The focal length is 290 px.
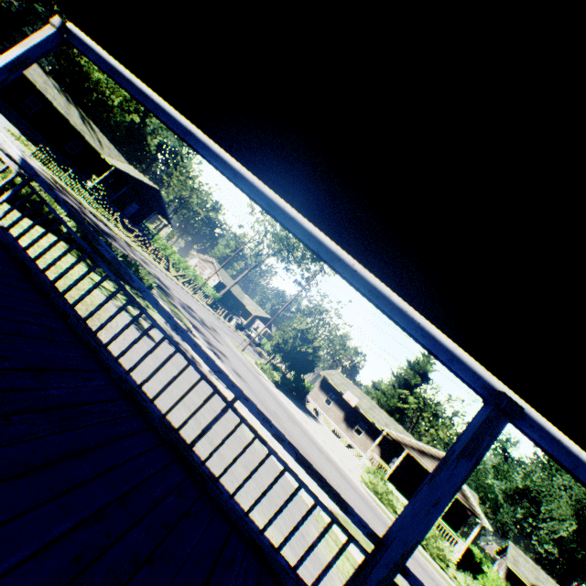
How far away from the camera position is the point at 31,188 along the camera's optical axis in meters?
4.81

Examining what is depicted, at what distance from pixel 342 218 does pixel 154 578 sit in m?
3.74

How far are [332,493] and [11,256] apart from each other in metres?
5.61

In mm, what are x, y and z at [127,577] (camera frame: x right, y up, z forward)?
(-1125, -1935, 1994)

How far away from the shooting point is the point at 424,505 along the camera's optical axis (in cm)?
337

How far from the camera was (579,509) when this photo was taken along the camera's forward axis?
19.6 meters

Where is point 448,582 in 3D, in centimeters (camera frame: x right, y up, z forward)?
(880, -1643, 1661)

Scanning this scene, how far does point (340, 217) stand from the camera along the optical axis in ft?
12.1

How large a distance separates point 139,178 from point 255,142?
134ft

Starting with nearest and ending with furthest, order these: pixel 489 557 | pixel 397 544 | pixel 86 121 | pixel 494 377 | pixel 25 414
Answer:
pixel 25 414 < pixel 397 544 < pixel 494 377 < pixel 86 121 < pixel 489 557

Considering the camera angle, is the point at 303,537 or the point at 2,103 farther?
the point at 2,103

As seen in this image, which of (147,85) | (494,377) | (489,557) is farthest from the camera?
(489,557)

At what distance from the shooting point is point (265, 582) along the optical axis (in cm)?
305

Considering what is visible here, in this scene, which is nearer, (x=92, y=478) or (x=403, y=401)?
(x=92, y=478)

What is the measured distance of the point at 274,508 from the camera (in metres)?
6.98

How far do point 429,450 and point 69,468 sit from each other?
1314 inches

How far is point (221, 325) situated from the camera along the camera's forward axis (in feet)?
113

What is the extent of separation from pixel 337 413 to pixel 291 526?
32.2 meters

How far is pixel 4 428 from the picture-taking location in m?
2.14

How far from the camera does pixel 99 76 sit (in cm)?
5316

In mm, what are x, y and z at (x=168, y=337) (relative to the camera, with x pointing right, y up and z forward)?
(-1725, -617, 4074)

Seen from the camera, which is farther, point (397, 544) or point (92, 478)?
point (397, 544)

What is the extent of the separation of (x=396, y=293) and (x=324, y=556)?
7042 mm
